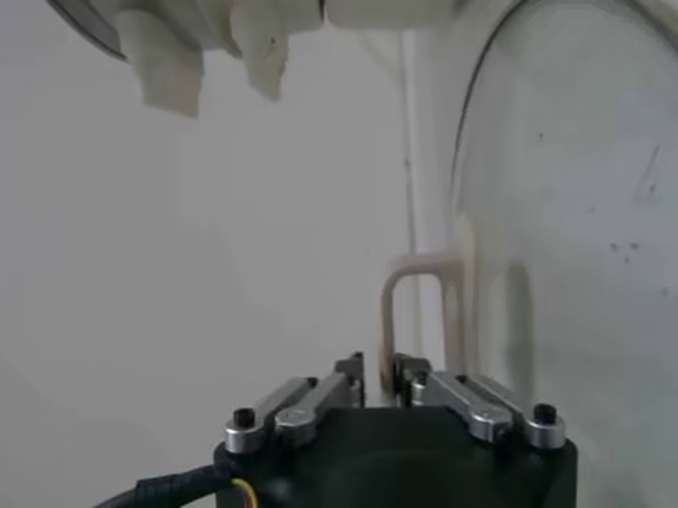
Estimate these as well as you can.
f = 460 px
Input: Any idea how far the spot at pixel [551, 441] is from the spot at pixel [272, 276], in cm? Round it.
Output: approximately 49 centimeters
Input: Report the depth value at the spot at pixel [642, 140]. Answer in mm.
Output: approximately 126 millimeters
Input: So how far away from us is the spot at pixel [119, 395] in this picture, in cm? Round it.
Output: approximately 64 centimeters
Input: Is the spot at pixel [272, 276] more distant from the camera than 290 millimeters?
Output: yep
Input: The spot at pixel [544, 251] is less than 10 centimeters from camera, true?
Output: nope
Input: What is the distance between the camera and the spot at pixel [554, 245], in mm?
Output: approximately 187 millimeters
